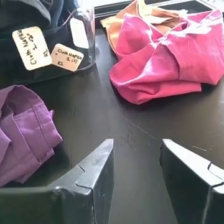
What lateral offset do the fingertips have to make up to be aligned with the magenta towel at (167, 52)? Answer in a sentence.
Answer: It's 2.1 in to the right.
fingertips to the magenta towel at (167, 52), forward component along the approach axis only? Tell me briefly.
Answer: 7.6 in ahead.
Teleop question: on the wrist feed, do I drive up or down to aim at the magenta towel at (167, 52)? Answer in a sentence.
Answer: That's a move up.
